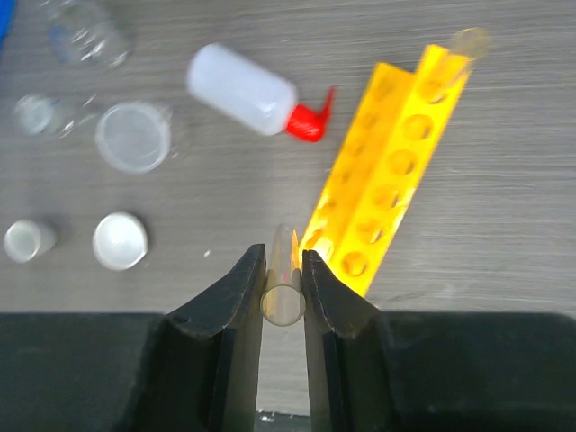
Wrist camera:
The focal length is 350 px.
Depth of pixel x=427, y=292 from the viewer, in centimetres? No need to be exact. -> 39 cm
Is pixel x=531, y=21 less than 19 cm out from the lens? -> nope
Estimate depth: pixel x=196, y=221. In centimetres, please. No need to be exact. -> 42 cm
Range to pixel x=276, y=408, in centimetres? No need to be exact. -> 42 cm
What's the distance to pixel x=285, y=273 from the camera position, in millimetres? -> 128 mm
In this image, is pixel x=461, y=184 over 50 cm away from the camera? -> nope
